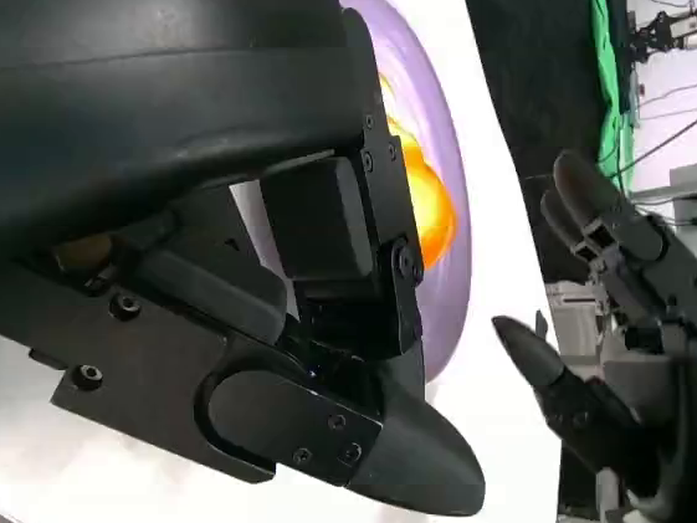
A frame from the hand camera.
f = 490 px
Input: What distance separates the surface at (49, 514) from the camera?
a. 19.8 cm b. 12.5 cm c. 31.5 cm d. 7.8 cm
Output: b
Input: What's the z-distance of the surface at (654, 367) from the camera?
a. 18.2 cm b. 37.9 cm c. 12.7 cm d. 26.3 cm
Output: a
Input: Tell me which of the surface at (400, 104) and the surface at (63, 435) is more distant from the lens.
a. the surface at (63, 435) b. the surface at (400, 104)
Output: b
Input: How much distance separates the camera from the surface at (102, 437)?
a. 13.8 cm b. 29.7 cm c. 63.6 cm d. 136.5 cm
Output: a
Input: Which sits closer to the camera, the surface at (63, 487) or the surface at (681, 491), in this frame?
a. the surface at (63, 487) b. the surface at (681, 491)
Output: a
Input: Next, the distance between the surface at (400, 104) and the surface at (102, 437).
a. 12.0 cm b. 24.9 cm c. 5.7 cm d. 2.8 cm
Output: b
